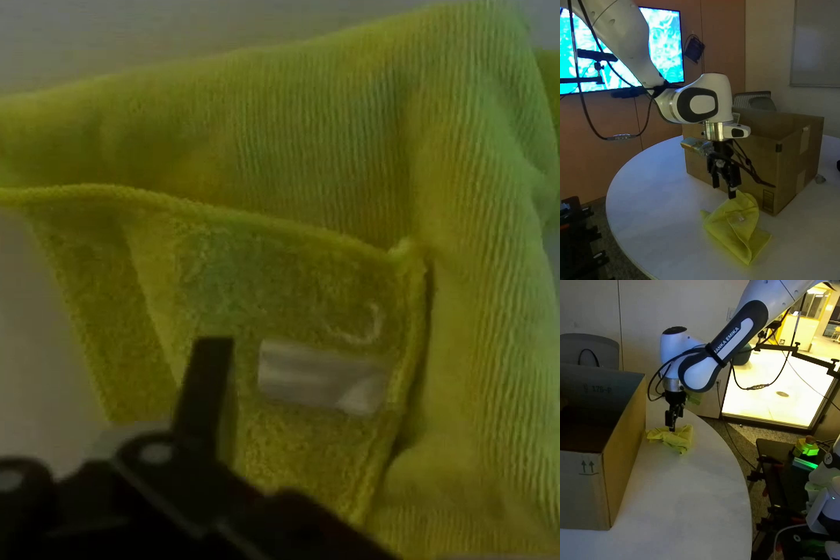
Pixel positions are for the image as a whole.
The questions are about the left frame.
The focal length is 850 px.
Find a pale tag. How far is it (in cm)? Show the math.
Pixel: (312, 379)
Opposite edges: (258, 367), (385, 390)
Span in pixels = √((385 - 258)² + (390 - 367)²) = 129 px
Real span ≈ 4.0 cm
Depth = focal length × real span / span in pixels = 850 × 4.0 / 129 = 26.4 cm
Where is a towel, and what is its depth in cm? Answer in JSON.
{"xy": [280, 123], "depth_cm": 24.7}
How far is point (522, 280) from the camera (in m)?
0.227
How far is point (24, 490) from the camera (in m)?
0.105
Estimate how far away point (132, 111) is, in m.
0.259
